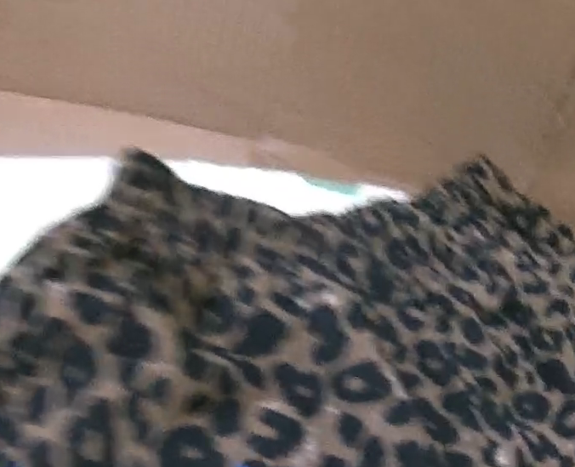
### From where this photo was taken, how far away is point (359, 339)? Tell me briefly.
Looks like 287 mm.

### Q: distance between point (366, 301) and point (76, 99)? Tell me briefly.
Straight line: 275 mm.

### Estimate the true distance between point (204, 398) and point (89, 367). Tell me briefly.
The distance is about 50 mm.

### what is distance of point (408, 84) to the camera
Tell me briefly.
I'd estimate 420 mm.

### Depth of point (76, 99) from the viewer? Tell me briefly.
I'd estimate 444 mm.

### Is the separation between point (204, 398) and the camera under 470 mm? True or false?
true

